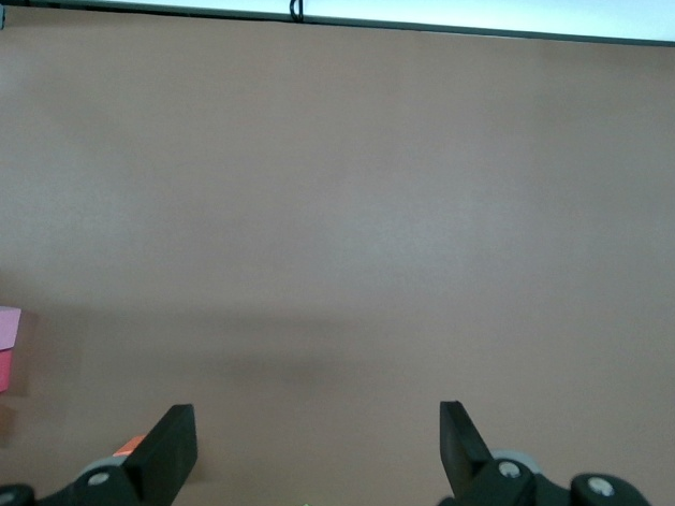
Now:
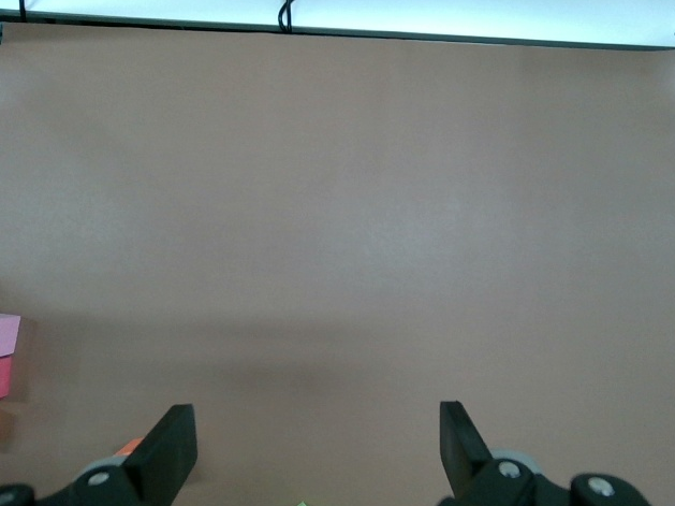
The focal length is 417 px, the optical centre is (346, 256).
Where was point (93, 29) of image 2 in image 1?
[99, 15]
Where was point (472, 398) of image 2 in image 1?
[482, 402]
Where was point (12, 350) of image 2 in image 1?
[12, 344]
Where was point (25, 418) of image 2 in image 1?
[24, 413]
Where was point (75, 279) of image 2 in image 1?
[77, 273]
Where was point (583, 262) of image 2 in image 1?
[599, 265]
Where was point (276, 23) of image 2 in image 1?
[287, 11]
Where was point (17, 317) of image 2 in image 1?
[18, 310]
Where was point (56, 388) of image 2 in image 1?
[56, 383]
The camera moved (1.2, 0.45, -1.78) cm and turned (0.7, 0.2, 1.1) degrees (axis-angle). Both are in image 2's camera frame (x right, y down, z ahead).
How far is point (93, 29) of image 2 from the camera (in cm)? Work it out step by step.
In image 1: (99, 15)
Lens distortion: small
Without the rotation = (99, 15) rotated by (-0.7, -0.2, -1.1) degrees = (94, 26)
Disparity in y = 26 - 29 = -3 px, too small to triangulate
Depth ≈ 66.6 cm
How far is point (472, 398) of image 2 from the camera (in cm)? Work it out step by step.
In image 1: (482, 402)
Lens distortion: small
Without the rotation = (482, 402) rotated by (-0.7, -0.2, -1.1) degrees = (484, 405)
Disparity in x = 484 - 472 = 12 px
Pixels from centre = 484 - 346 = 138 px
Depth = (focal length × move right - pixels from centre × move ahead) / disparity = (417 × 1.2 - 138 × (-1.78)) / 12 = (500.4 - (-245.64)) / 12 = 746.04 / 12 = 62.2 cm
